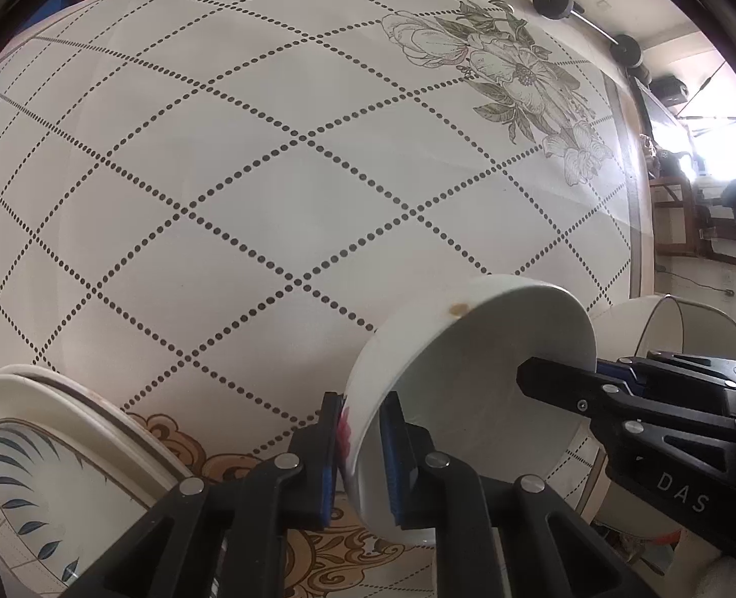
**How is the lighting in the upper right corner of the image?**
The upper right corner contains a very bright, overexposed area.

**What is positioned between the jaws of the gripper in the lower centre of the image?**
The rim of a white bowl

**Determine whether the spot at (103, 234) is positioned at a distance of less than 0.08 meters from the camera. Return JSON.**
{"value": false}

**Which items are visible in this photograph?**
The photograph shows white bowls, stacked dishes with a blue leaf pattern, a patterned table covering and black gripper parts.

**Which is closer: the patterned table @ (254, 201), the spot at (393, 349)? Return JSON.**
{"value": "spot at (393, 349)"}

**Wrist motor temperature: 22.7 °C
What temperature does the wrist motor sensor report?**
The wrist motor sensor reports a temperature of 22.7 °C.

